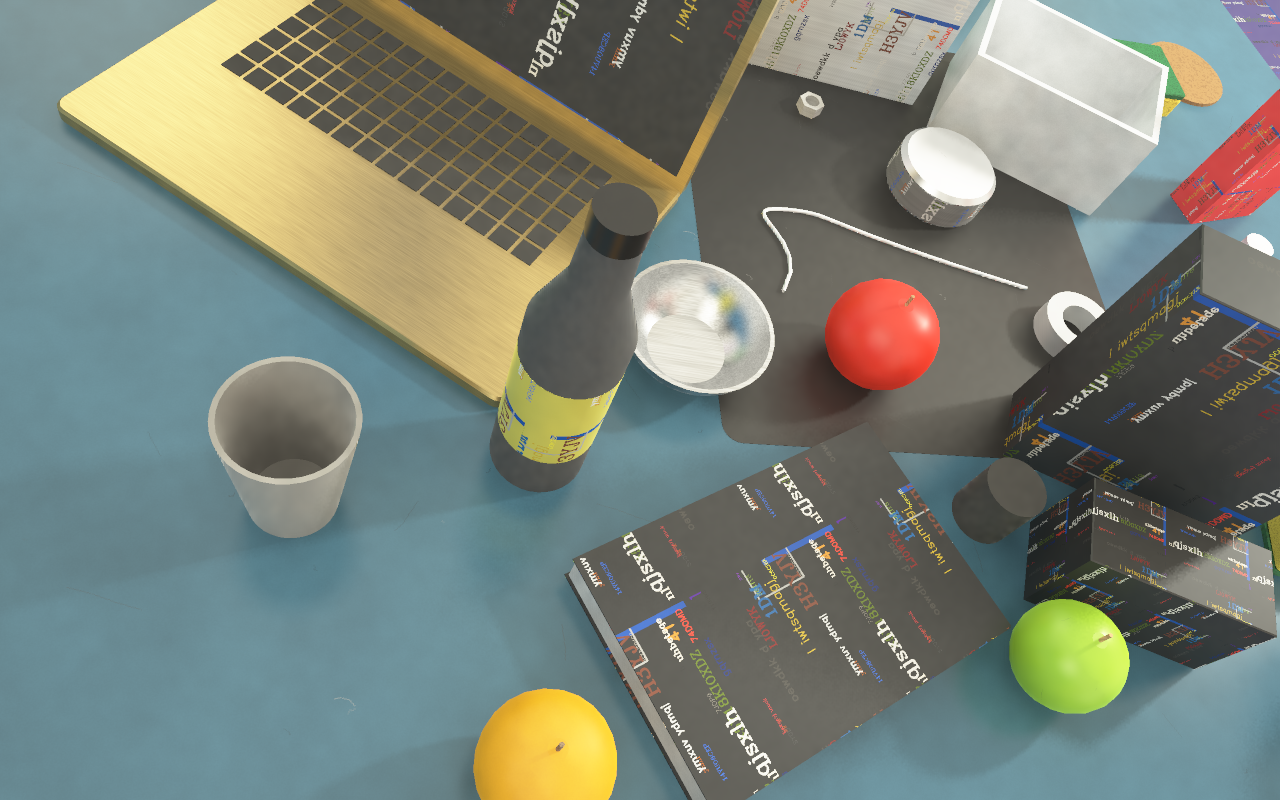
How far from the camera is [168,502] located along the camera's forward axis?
0.56m

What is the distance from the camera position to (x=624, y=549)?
58.6 cm

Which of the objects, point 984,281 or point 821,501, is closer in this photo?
point 821,501

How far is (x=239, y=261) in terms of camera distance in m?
0.65

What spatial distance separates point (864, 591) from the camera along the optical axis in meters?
0.61

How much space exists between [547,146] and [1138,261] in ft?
1.71

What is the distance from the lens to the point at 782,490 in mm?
634

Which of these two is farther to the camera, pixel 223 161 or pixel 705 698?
pixel 223 161

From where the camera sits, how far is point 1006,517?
65.2 cm

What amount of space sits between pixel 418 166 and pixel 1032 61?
570 millimetres

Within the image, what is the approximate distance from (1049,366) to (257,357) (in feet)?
1.75

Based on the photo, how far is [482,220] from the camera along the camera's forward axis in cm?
69.8

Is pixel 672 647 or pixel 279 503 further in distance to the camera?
pixel 672 647

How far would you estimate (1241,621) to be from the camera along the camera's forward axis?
61.5 cm

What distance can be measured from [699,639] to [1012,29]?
644mm

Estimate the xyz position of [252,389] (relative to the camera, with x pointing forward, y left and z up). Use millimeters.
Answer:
(521, 200, 5)

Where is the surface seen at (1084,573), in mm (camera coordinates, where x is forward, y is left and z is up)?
(623, -275, -107)
